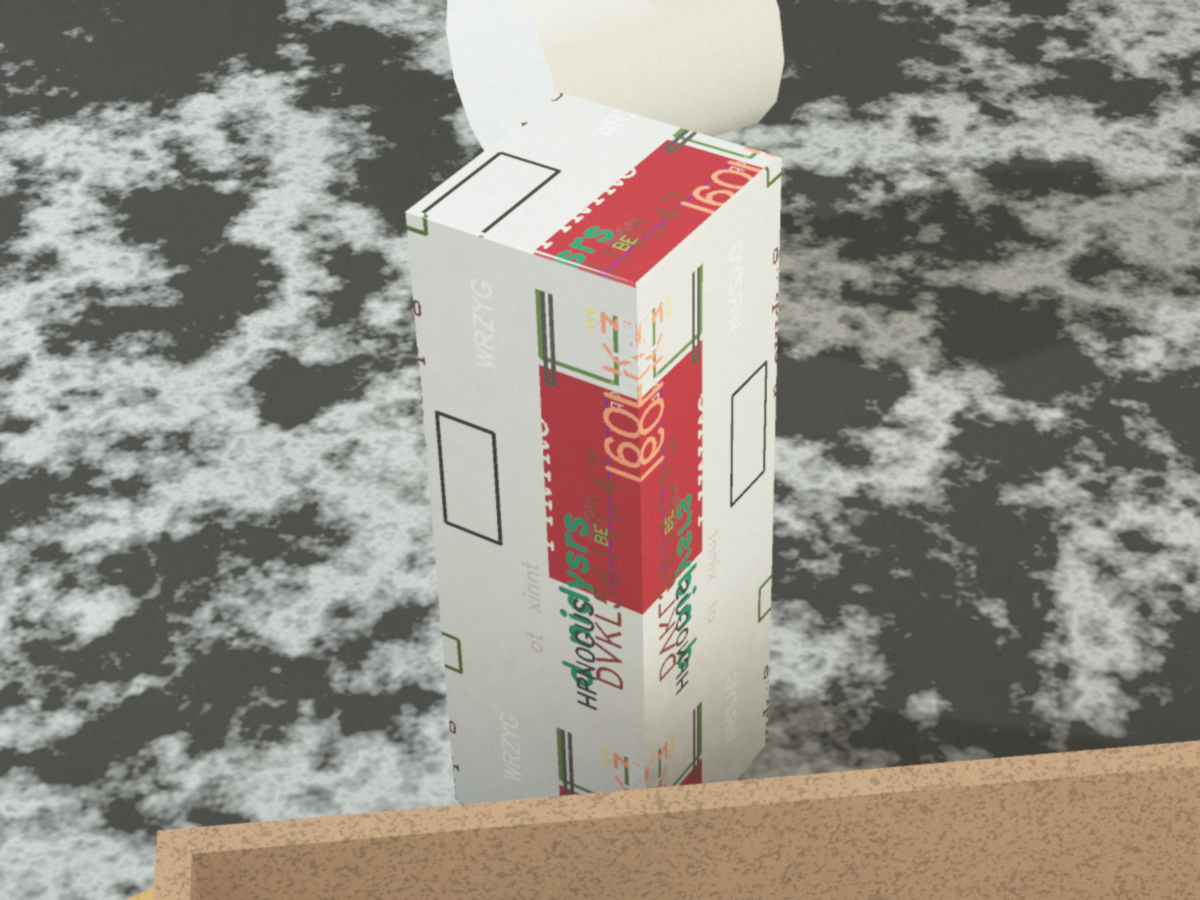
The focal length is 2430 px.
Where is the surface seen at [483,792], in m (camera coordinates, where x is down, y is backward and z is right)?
(0.101, -0.716, -0.034)

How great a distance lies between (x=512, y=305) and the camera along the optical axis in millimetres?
599

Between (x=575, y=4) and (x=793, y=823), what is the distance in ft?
1.22

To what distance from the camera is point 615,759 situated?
26.50 inches

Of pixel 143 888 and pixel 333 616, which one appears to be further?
pixel 333 616

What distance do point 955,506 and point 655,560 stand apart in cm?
23.0

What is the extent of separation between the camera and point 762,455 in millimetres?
669

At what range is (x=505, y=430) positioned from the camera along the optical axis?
62.5 cm

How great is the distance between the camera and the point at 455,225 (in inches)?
23.45

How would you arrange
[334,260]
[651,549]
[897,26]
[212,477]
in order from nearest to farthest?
1. [651,549]
2. [212,477]
3. [334,260]
4. [897,26]

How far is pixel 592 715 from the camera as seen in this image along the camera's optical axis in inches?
26.31

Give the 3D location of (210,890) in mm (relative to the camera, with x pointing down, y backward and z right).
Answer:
(101, -557, -89)

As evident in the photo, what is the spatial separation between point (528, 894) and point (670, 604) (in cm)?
10.7

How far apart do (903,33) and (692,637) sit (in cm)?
51.5

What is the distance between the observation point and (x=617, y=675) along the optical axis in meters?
0.65

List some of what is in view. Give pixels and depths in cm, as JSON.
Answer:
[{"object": "box", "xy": [601, 451], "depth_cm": 60.9}]

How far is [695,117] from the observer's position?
876 millimetres

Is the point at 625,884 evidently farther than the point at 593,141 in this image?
No
